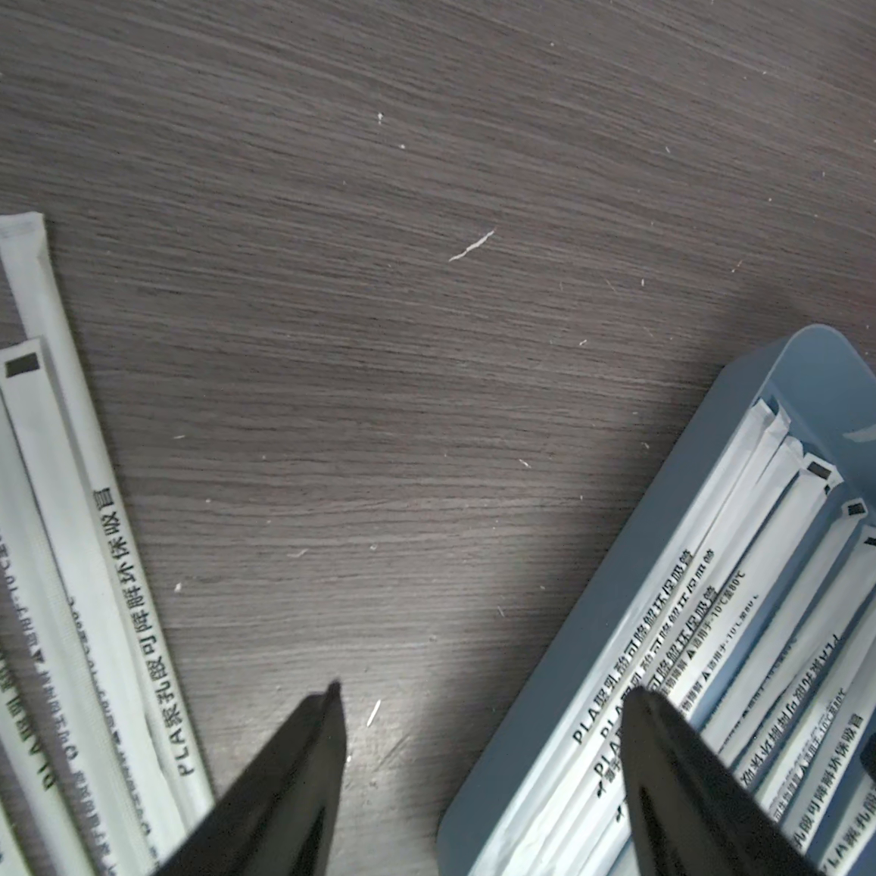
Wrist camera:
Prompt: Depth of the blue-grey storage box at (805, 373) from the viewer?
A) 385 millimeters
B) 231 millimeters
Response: B

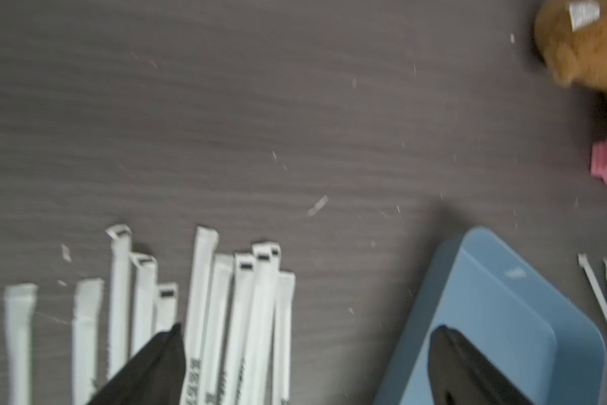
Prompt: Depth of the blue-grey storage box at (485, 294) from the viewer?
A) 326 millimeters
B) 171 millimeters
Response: A

